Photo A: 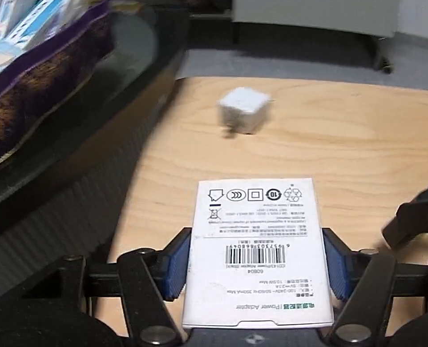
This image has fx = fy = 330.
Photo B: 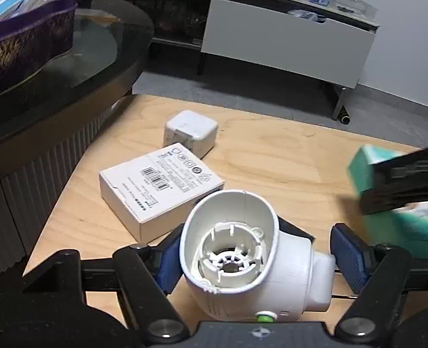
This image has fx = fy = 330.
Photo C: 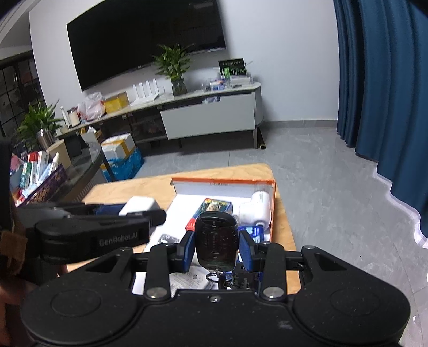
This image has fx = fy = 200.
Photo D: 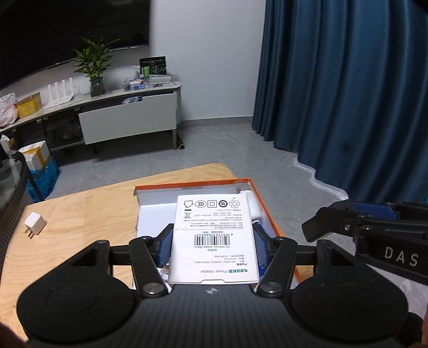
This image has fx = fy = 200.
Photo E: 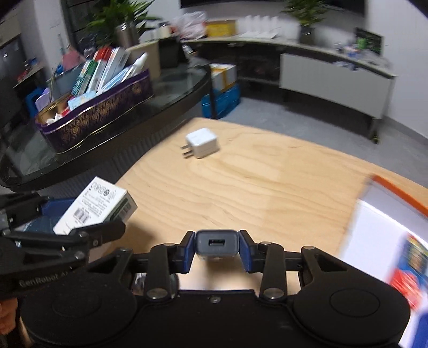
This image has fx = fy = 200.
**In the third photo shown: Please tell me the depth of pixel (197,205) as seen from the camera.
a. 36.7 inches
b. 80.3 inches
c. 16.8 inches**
c

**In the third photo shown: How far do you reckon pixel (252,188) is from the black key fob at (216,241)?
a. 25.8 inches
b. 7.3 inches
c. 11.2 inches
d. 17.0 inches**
c

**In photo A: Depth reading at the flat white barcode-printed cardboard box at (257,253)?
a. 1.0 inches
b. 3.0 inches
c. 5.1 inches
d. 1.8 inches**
c

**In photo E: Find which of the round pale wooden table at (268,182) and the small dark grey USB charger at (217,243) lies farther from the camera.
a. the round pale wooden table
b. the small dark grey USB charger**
a

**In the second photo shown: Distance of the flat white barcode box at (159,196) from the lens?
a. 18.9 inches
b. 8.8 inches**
b

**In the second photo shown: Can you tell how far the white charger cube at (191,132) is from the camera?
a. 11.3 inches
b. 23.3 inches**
a

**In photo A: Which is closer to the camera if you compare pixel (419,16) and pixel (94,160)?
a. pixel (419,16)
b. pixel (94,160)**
b

